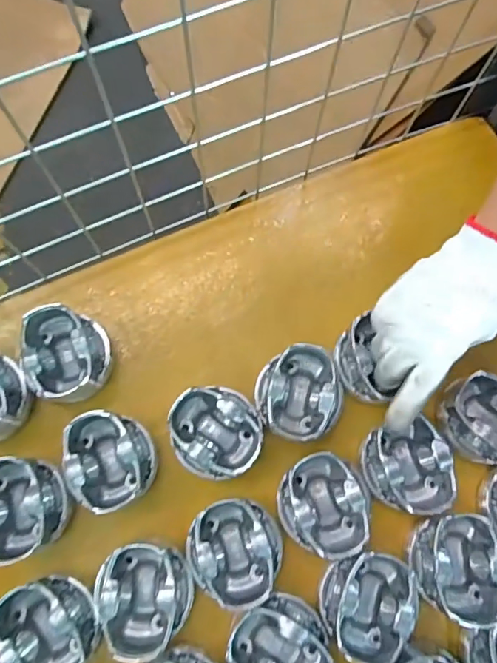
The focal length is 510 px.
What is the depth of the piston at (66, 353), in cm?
46.6
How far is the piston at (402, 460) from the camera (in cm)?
43.4
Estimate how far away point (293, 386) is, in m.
0.432
